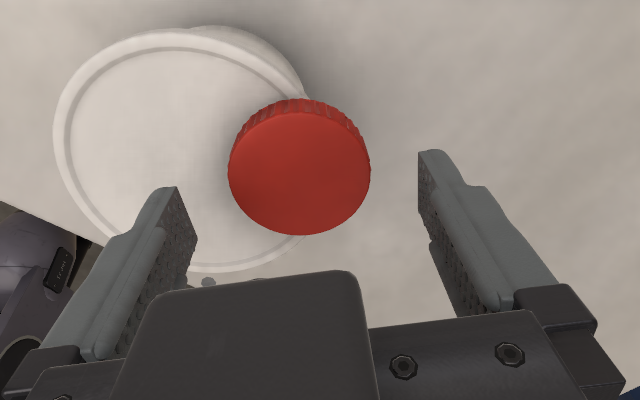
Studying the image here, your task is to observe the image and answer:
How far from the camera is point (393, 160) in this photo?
268mm

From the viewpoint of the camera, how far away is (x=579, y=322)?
77 millimetres

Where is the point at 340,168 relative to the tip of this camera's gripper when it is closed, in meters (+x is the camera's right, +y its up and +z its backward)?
(0.016, 0.012, -0.001)

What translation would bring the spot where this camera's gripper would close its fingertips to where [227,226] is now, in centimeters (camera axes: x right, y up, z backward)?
(-4.0, -1.5, -3.9)

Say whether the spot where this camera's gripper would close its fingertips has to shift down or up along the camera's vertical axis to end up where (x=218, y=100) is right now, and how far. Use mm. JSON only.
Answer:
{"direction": "up", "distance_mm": 40}

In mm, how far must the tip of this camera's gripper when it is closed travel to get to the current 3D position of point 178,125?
62

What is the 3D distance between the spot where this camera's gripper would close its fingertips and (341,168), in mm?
21

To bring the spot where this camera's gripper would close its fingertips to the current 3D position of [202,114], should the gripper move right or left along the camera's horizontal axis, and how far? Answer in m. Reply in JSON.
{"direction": "left", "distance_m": 0.042}

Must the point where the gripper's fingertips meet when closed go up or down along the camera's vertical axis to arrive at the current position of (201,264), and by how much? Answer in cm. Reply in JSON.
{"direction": "down", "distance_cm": 3.6}

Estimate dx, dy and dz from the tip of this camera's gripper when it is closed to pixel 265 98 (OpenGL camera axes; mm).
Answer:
(-15, 41, -3)

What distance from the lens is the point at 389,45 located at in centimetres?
22.5

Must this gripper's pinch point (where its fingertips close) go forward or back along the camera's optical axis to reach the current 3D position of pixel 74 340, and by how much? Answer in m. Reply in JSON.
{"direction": "back", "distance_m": 0.066}

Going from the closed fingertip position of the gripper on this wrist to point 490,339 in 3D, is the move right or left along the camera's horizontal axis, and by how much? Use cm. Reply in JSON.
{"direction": "right", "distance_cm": 3.7}

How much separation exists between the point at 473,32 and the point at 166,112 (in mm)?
176

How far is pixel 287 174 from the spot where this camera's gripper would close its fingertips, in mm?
11

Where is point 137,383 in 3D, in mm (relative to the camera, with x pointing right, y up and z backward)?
(-21, -21, -45)

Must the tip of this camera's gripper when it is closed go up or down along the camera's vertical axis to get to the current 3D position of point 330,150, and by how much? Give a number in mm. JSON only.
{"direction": "up", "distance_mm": 19}

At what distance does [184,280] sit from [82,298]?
0.040 meters

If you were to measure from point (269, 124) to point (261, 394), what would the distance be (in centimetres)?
11.8

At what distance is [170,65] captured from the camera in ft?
0.498
